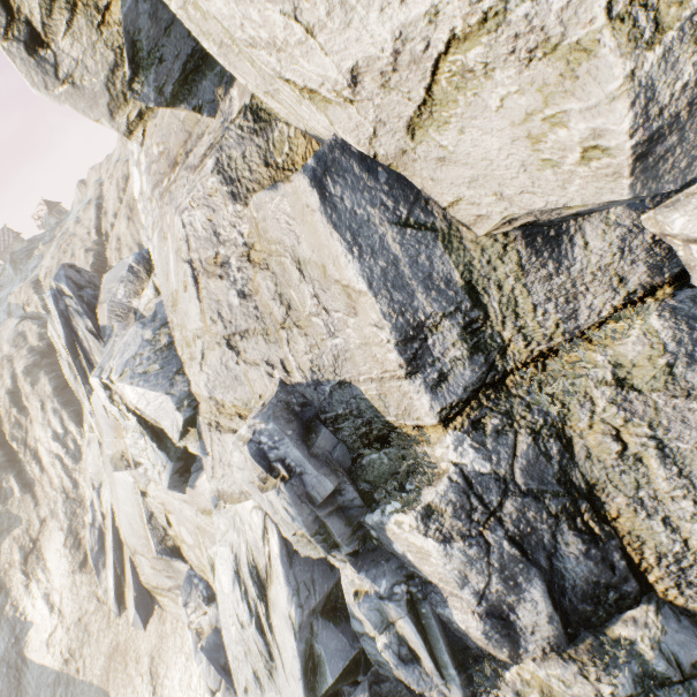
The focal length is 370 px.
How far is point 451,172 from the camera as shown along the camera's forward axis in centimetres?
545

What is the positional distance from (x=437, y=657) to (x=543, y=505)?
4422mm

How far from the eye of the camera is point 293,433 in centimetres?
820

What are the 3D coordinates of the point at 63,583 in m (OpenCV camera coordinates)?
(-16.42, 13.56, 21.57)

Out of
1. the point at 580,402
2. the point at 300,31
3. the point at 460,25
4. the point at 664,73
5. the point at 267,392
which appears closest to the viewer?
the point at 664,73

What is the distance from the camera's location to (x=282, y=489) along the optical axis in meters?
7.86

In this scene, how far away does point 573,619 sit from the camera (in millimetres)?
7087

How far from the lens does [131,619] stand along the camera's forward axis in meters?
18.3

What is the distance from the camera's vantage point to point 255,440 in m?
8.18

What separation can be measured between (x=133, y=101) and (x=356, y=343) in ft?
31.6

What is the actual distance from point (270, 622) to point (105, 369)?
9.87 m

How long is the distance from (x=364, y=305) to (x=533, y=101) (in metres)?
3.80

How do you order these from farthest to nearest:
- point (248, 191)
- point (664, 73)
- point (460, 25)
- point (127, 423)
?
1. point (127, 423)
2. point (248, 191)
3. point (460, 25)
4. point (664, 73)

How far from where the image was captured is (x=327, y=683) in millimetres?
8893

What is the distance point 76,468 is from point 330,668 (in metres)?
23.3

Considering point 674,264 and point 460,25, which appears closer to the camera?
point 460,25

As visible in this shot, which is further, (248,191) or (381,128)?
(248,191)

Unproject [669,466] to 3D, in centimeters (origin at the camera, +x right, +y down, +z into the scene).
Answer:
(521, 190, 596)

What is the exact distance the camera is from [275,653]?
32.3 feet

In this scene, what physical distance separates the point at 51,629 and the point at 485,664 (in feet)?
83.1

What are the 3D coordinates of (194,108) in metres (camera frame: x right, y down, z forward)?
(-3.61, -5.60, 8.58)

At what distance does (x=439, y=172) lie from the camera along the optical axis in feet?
18.4

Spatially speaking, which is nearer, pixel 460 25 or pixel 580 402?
pixel 460 25
